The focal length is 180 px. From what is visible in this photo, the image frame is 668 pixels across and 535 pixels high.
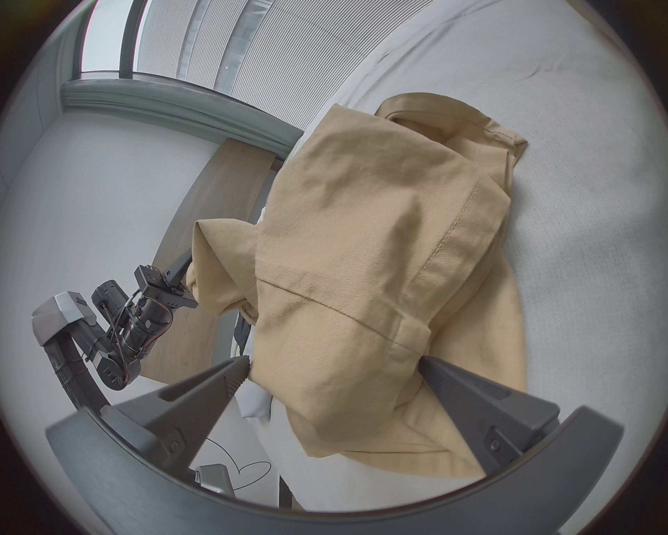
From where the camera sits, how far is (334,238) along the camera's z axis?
0.087 m

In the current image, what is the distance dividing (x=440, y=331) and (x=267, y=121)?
136.4 centimetres

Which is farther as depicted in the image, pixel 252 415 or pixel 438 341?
pixel 252 415

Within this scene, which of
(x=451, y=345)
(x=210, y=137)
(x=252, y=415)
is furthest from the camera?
(x=210, y=137)

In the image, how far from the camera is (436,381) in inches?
2.77

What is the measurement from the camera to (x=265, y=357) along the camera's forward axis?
0.085 m

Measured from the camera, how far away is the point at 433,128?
10.1 cm

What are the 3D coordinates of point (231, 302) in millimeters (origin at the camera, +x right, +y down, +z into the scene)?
(-109, 36, 177)

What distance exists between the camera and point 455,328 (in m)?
0.093

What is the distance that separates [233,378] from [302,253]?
7.0cm

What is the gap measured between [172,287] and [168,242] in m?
0.777

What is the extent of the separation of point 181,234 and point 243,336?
71.3cm

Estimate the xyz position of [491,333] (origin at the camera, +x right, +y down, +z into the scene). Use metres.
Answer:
(0.085, 0.035, 0.074)

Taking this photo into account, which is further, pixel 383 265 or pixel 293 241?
pixel 293 241

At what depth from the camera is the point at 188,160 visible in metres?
0.881

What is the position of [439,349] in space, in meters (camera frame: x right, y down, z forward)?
(0.066, 0.050, 0.097)

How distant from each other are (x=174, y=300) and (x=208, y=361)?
26.01 inches

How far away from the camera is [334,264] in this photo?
8.0cm

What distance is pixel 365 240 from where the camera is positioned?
78 mm

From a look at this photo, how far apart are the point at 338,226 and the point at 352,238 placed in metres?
0.012

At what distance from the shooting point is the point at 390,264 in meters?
0.072

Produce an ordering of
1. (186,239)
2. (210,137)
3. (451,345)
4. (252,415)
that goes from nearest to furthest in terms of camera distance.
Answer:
(451,345) → (252,415) → (186,239) → (210,137)
